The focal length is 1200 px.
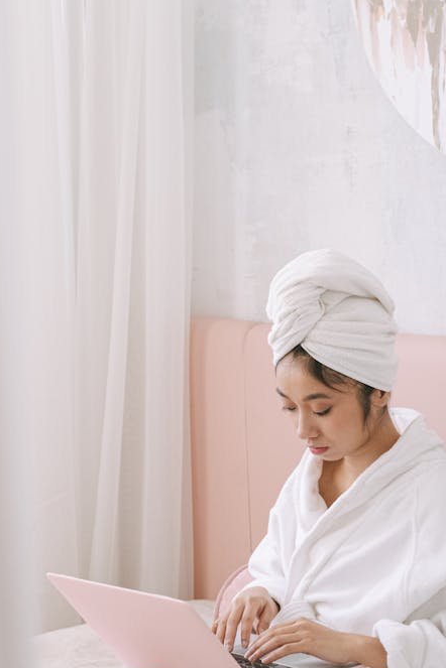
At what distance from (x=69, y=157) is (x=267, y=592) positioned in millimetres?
1210

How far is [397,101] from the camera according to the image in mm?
2388

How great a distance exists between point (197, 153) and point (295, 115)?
34 centimetres

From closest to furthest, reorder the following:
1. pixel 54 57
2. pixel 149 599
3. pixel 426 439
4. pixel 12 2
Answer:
pixel 12 2, pixel 149 599, pixel 426 439, pixel 54 57

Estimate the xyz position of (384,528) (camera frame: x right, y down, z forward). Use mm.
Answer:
(240, 289, 1771)

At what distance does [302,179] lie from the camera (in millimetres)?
2671

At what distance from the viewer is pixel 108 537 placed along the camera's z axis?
2.72 metres

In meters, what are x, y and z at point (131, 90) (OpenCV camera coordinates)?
(-0.20, -0.55, 2.72)

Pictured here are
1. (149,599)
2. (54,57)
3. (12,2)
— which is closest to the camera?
(12,2)

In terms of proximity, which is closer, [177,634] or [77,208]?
[177,634]

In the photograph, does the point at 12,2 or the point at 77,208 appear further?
the point at 77,208

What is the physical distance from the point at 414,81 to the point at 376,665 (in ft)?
3.95

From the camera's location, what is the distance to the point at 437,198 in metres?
2.35

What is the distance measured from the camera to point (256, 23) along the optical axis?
2.76 metres

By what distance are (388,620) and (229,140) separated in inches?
58.7

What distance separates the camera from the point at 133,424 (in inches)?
111

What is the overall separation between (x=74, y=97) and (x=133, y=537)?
1.02 meters

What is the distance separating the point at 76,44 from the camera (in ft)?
8.83

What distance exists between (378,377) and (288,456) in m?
0.78

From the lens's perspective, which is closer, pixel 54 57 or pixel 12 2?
pixel 12 2

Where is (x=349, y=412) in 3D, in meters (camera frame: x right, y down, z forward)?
(0.19, 0.12, 1.81)

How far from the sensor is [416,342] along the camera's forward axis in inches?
89.5

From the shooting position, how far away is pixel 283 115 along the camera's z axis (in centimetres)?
271
